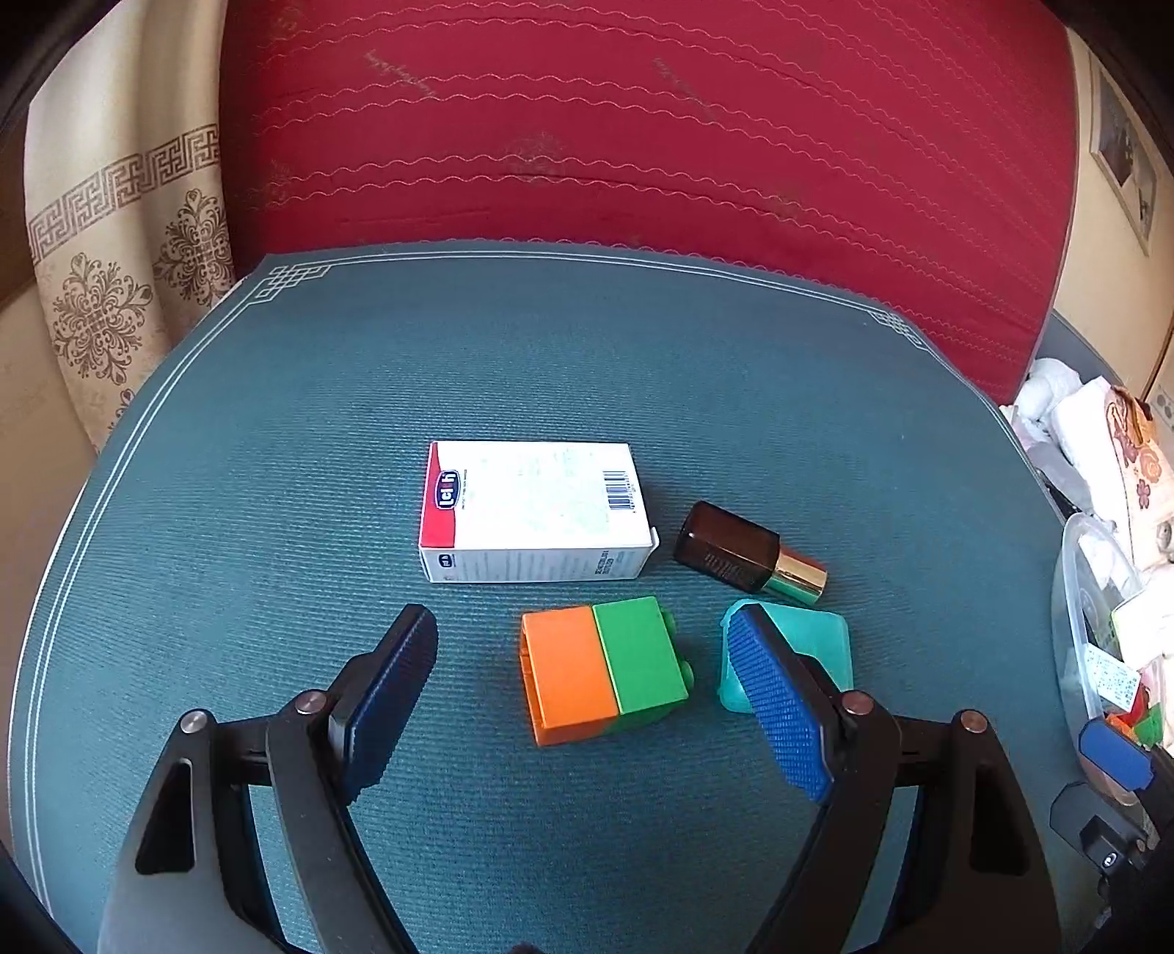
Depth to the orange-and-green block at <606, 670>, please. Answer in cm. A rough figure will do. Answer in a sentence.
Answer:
From the viewpoint of this photo, the orange-and-green block at <606, 670> is 11cm away.
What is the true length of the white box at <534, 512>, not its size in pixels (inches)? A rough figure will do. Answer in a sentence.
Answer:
The estimated length of the white box at <534, 512> is 3in.
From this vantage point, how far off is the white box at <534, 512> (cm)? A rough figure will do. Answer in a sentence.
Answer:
The camera is separated from the white box at <534, 512> by 14cm.
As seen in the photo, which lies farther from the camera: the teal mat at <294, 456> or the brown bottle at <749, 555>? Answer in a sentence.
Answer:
Of the teal mat at <294, 456> and the brown bottle at <749, 555>, the one sitting further away is the teal mat.
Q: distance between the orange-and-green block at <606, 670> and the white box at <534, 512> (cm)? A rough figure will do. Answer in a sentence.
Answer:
From the orange-and-green block at <606, 670> to the white box at <534, 512> it is 6cm.
